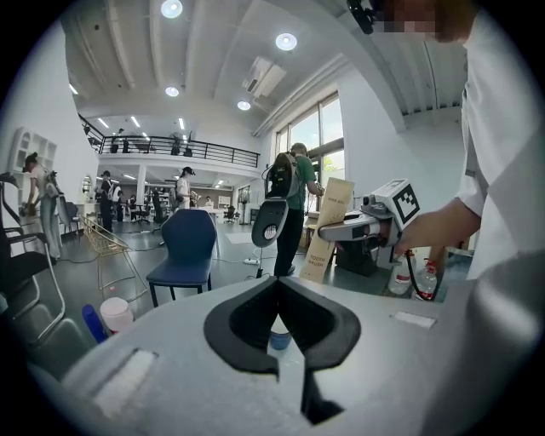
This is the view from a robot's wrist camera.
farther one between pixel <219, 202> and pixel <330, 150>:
pixel <219, 202>
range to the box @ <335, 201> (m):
0.2
